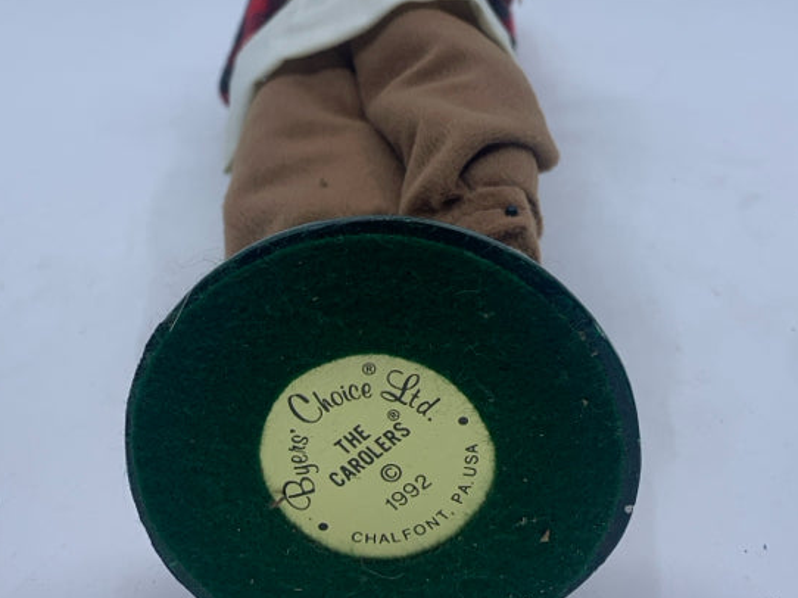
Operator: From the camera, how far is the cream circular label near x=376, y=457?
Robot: 10.7 in
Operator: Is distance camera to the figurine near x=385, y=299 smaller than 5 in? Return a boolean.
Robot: false
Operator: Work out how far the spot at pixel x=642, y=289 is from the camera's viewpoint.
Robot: 15.8 in
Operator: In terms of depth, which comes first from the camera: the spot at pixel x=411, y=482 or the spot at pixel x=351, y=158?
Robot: the spot at pixel x=411, y=482
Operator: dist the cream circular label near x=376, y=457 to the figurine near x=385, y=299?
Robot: 1.2 in
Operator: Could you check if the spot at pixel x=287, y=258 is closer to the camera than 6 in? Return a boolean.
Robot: false
